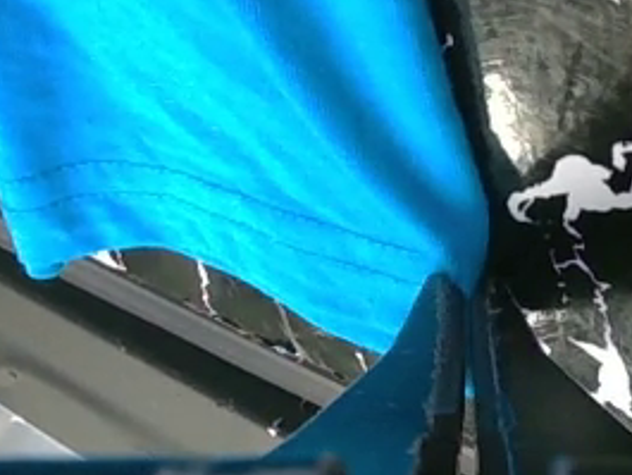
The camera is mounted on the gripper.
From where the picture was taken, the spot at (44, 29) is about 17.1 cm away.
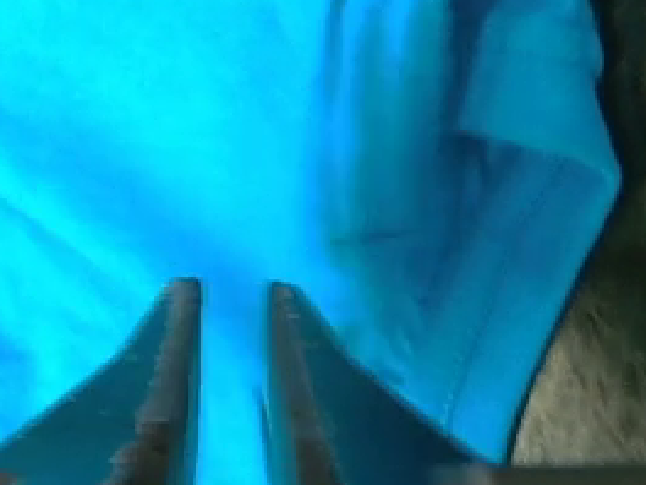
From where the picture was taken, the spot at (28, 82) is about 22.6 cm away.
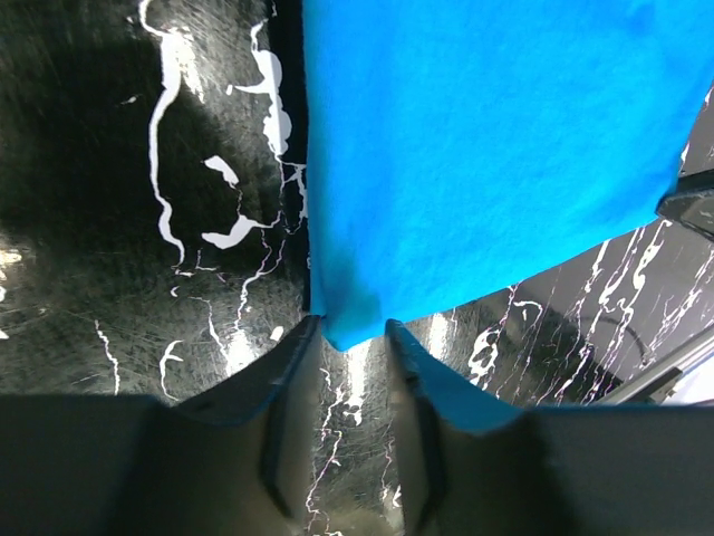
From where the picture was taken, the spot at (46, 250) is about 11.0 cm away.
